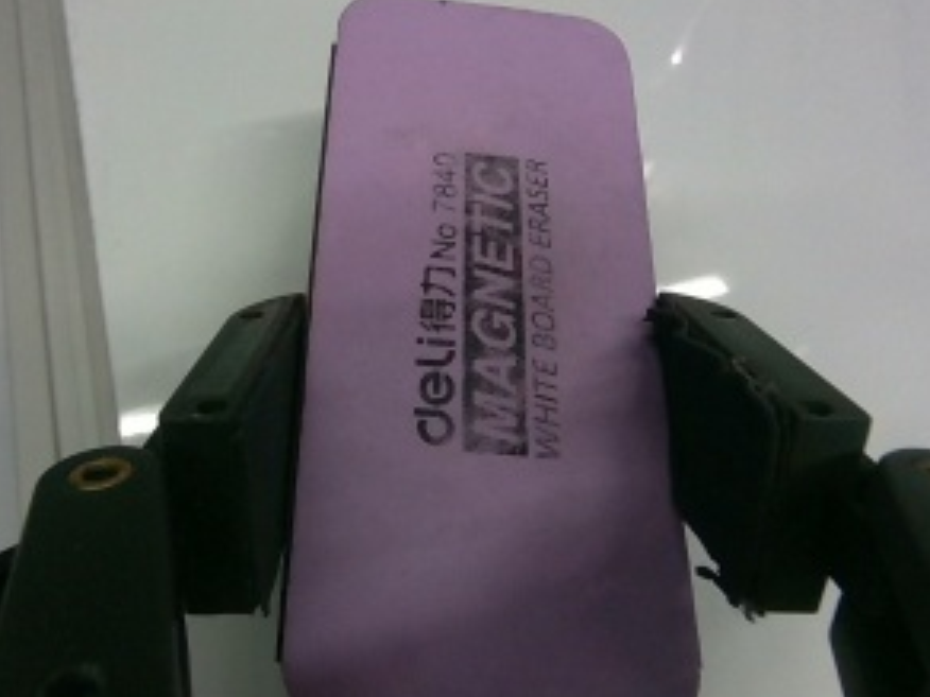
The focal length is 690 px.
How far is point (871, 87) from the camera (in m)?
0.17
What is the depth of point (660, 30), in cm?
17.8
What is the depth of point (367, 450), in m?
0.08
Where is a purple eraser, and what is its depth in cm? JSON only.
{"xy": [492, 574], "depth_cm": 7.8}
